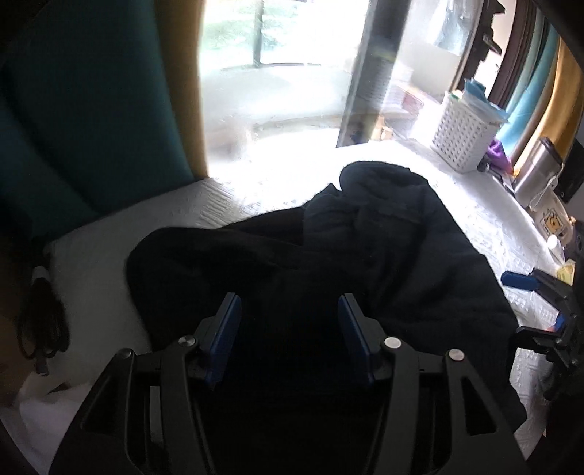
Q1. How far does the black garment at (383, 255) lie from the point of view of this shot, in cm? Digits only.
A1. 15.6

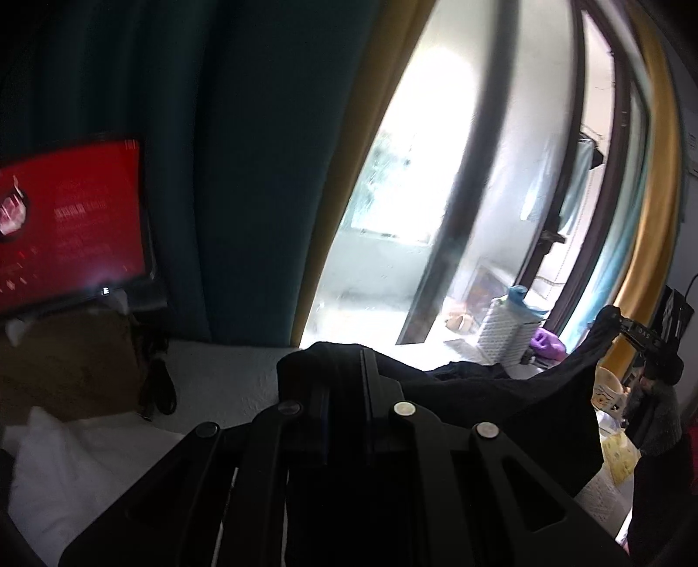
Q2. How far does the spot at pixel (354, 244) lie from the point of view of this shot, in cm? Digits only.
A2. 46.7

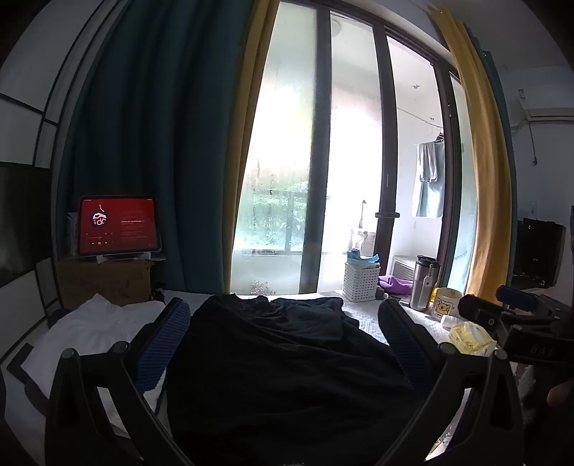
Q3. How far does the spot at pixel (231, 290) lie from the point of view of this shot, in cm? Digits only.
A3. 76.4

